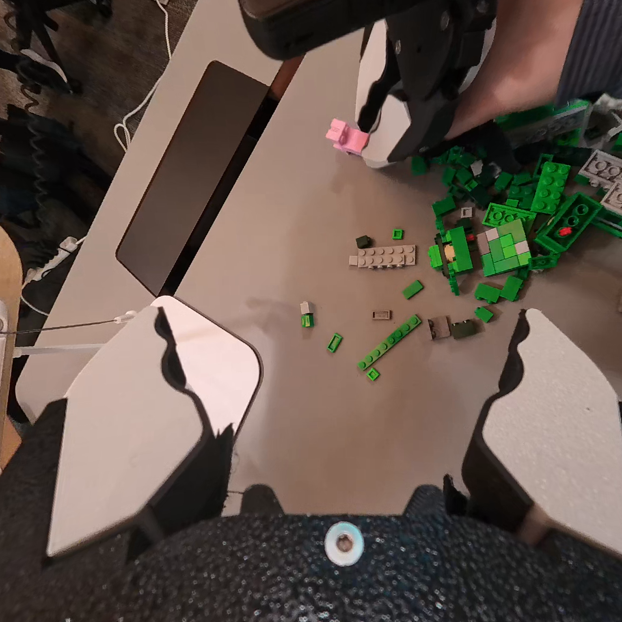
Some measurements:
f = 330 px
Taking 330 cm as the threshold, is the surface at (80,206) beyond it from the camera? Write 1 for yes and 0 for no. 0
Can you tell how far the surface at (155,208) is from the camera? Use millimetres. Close to 402 mm.
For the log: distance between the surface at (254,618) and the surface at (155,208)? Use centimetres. It comes to 42.8 cm.
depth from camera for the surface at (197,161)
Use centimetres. 37.6 cm, roughly.
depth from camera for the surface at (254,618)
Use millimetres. I'd say 43 mm.
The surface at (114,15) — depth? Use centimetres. The depth is 170.4 cm.
